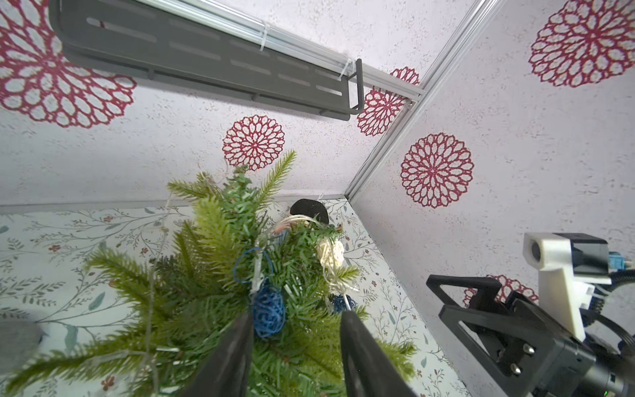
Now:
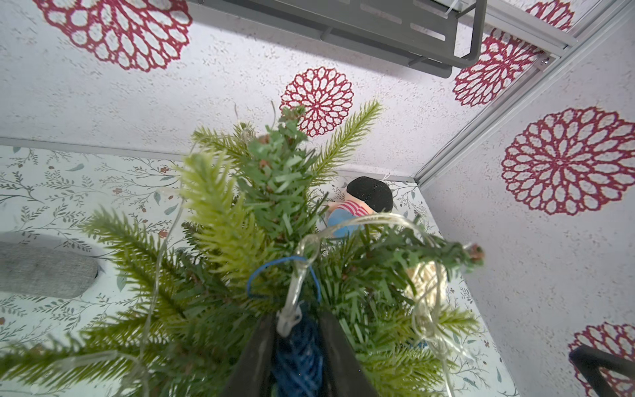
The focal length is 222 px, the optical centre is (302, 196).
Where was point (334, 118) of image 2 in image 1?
[271, 153]
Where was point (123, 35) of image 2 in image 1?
[64, 98]
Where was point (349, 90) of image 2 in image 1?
[280, 131]
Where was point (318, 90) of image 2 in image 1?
[255, 133]
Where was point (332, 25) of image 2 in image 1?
[260, 91]
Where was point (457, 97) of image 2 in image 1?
[362, 130]
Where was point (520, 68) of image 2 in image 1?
[397, 109]
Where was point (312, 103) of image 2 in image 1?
[251, 143]
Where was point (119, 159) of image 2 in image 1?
[52, 214]
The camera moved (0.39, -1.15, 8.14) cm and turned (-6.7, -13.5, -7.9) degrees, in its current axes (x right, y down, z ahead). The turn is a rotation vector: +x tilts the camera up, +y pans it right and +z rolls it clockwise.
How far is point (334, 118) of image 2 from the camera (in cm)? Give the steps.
Same point in image 1: (271, 153)
Lens distortion: small
Corrected for the turn = (271, 153) rotated by (6.7, 13.5, 7.9) degrees = (332, 125)
Shift in y = 125 − 118 = 7 px, too small to triangulate
Depth by eye ≈ 52.3 cm
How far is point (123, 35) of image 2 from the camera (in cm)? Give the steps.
Same point in image 1: (64, 98)
Lens distortion: small, but non-square pixels can throw off triangulation
Depth by eye ≈ 35.4 cm
